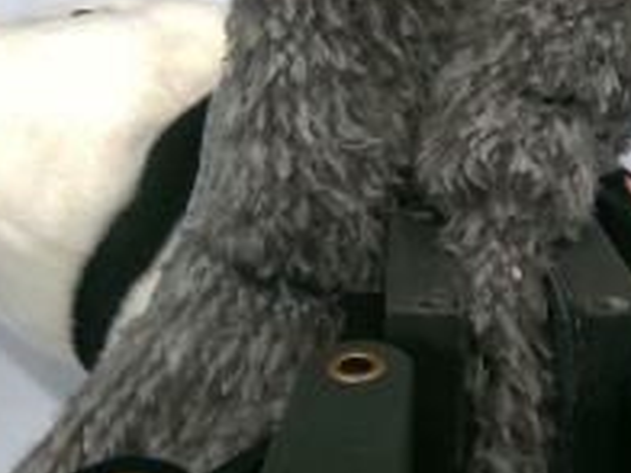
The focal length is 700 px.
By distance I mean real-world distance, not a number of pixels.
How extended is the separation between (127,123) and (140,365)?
106 mm

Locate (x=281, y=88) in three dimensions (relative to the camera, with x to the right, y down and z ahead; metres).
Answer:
(-0.004, -0.020, 0.096)

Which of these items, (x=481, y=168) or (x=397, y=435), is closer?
(x=397, y=435)

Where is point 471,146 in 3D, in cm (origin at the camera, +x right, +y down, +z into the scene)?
(2.0, -1.2, 8.8)

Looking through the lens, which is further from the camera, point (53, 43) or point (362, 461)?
point (53, 43)

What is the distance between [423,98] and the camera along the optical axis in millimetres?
97

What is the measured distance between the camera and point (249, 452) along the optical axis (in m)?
0.073

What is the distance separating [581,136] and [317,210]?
0.037m

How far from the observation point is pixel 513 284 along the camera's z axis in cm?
8.3

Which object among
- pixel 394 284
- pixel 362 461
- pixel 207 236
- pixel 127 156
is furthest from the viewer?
pixel 127 156

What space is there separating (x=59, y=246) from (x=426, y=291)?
0.477 feet

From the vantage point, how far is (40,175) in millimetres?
200

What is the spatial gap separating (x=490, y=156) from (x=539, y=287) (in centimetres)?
1.8

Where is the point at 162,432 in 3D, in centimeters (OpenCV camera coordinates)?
(-2.0, 2.6, 9.8)

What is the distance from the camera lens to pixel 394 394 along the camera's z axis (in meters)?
0.068

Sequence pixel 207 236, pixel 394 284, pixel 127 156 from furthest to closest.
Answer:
pixel 127 156
pixel 207 236
pixel 394 284

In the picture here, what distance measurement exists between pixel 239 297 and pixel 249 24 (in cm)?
3.8

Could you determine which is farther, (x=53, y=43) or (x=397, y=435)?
(x=53, y=43)

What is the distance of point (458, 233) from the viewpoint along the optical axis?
8.9 centimetres

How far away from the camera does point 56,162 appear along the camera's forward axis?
198 mm

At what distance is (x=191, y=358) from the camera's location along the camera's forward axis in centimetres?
9.9

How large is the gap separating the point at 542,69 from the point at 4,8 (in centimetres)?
39.6

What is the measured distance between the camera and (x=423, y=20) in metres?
0.095
